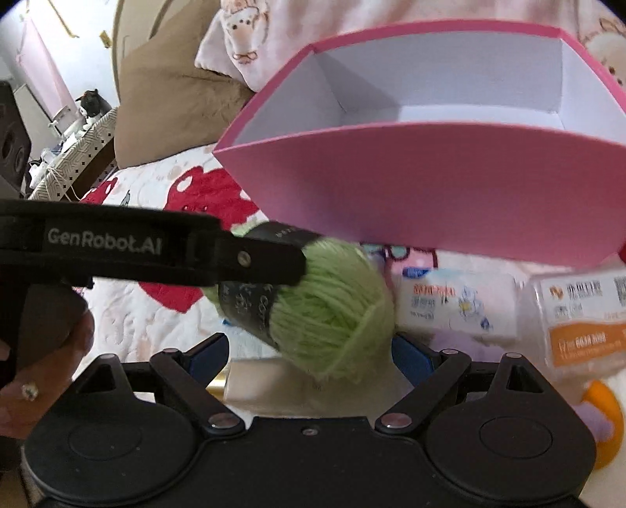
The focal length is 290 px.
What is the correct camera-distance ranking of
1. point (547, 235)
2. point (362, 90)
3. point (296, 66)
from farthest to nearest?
point (362, 90) → point (296, 66) → point (547, 235)

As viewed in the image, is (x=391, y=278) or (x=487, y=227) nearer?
(x=487, y=227)

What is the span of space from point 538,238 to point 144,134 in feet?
2.285

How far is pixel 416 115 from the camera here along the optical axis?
281 millimetres

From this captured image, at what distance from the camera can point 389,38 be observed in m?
0.225

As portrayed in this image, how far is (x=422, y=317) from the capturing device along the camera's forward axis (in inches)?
7.17

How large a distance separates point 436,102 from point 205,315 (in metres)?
0.346

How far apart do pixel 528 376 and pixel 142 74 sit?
76.1cm

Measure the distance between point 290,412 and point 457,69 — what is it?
350 mm

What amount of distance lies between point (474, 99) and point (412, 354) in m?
0.292

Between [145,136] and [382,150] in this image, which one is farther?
[145,136]

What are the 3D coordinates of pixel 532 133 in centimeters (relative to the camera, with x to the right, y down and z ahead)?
(10.1, -6.2, 9.4)

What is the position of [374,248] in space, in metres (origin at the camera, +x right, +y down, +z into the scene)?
(0.049, -0.016, 0.228)

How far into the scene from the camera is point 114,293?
375 millimetres

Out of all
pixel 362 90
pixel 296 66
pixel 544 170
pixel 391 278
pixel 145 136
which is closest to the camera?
pixel 544 170

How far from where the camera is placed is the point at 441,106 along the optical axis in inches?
10.71

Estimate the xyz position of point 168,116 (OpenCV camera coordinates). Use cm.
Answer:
(-27.8, -29.6, 46.2)

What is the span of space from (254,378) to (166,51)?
0.604 m

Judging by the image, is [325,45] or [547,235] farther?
[325,45]

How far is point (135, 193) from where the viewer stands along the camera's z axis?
0.536 metres

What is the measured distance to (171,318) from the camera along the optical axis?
300 mm

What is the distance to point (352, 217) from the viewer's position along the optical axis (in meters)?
0.209

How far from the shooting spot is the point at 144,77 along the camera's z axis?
18.20 inches
